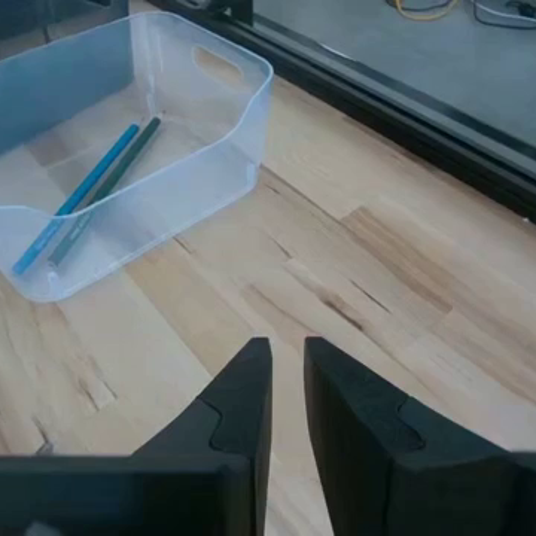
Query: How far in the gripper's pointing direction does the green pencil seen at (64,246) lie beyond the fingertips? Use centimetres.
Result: 15 cm.
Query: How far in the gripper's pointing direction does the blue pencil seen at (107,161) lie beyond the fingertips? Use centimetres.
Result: 26 cm.
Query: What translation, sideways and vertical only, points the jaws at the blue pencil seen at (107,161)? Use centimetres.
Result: Roughly 11 cm to the left and 1 cm up.
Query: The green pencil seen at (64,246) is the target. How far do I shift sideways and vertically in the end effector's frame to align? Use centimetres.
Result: The in-plane displacement from the gripper axis to the green pencil seen at (64,246) amounts to 10 cm to the left and 2 cm down.
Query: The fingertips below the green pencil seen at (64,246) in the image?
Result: Yes.
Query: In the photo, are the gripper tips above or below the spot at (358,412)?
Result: The gripper tips appear above the spot at (358,412) in the photo.
